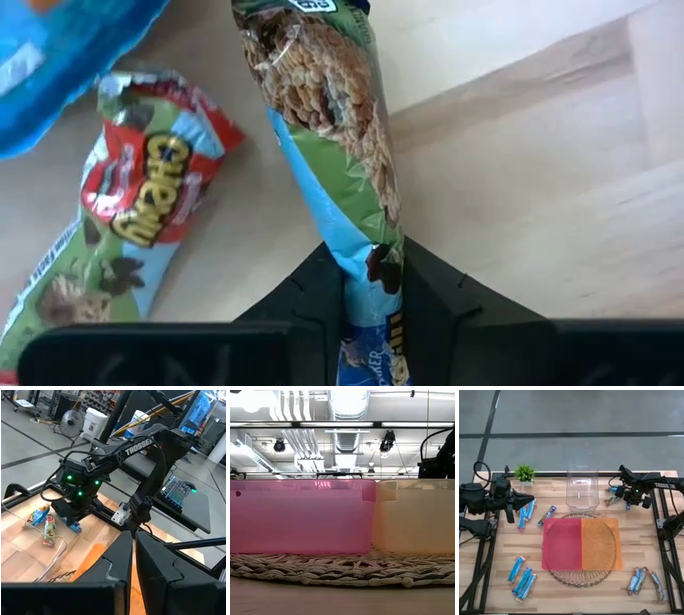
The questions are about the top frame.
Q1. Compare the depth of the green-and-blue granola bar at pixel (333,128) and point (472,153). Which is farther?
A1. Point (472,153)

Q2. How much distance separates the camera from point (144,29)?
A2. 8.0 cm

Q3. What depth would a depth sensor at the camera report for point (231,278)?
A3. 12.0 cm

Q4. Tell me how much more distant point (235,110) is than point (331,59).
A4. 3.4 cm

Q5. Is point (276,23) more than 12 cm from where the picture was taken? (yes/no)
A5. No

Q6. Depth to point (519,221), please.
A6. 10.4 cm

